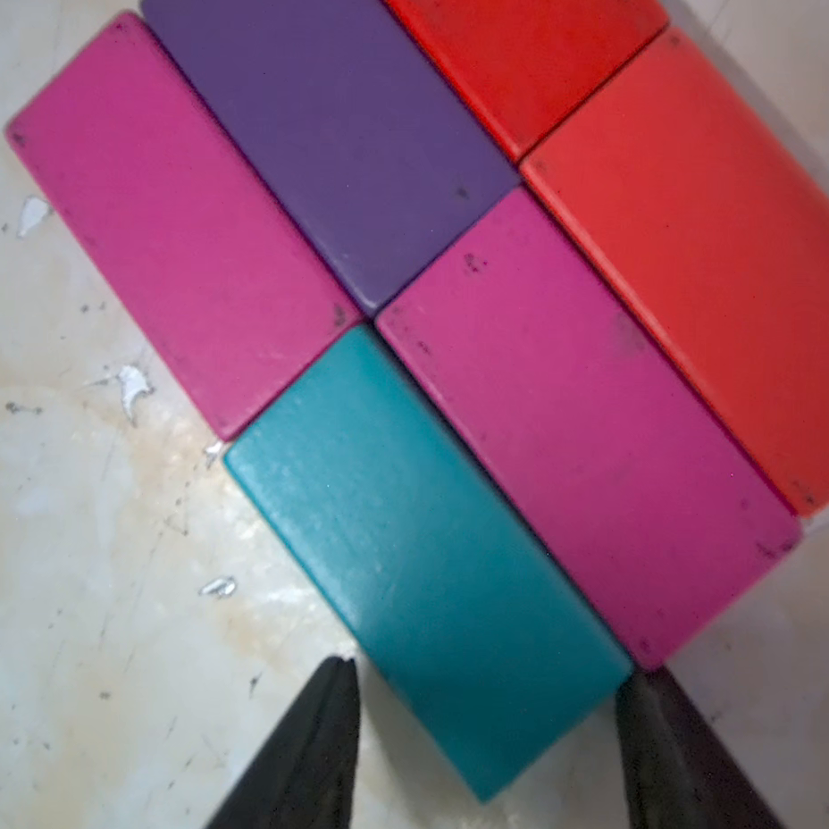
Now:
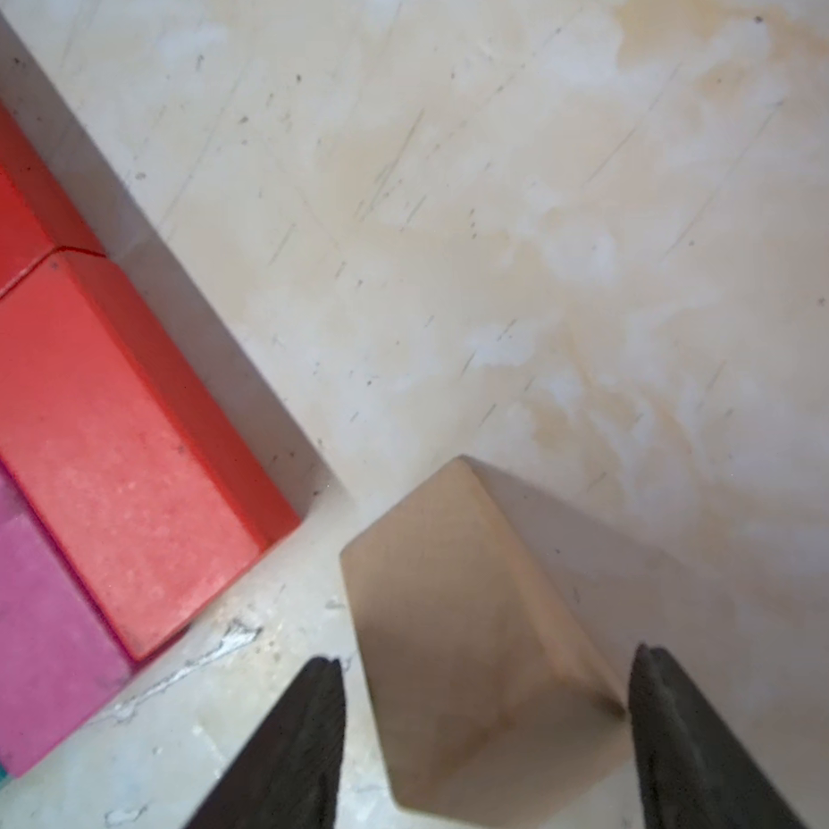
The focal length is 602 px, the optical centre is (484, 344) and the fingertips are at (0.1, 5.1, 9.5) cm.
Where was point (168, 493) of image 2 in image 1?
out of view
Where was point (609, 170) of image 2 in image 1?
out of view
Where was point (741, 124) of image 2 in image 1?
out of view
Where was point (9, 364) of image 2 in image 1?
[616, 169]
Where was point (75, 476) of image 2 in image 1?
[711, 304]
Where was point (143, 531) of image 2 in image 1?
[806, 370]
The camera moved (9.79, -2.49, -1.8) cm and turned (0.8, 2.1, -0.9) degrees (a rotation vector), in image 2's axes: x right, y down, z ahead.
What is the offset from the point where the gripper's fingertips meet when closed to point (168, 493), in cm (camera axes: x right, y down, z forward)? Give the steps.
Same point in image 1: out of view, so can't triangulate
Depth ≈ 10.0 cm
Right of the camera ≈ -5.3 cm
Down from the camera ≈ 2.3 cm
From the fingertips = (right, down, depth) - fingertips = (-5.3, 2.3, 10.0) - (0.1, 5.1, 9.5) = (-5.4, -2.8, 0.5) cm
Between the fingers? no
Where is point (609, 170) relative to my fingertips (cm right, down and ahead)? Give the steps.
Same point in image 1: out of view, so can't triangulate
Depth ≈ 11.2 cm
Right of the camera ≈ 2.3 cm
Down from the camera ≈ -3.0 cm
From the fingertips = (right, down, depth) - fingertips = (2.3, -3.0, 11.2) - (0.1, 5.1, 9.5) = (2.2, -8.1, 1.7) cm
Between the fingers? no
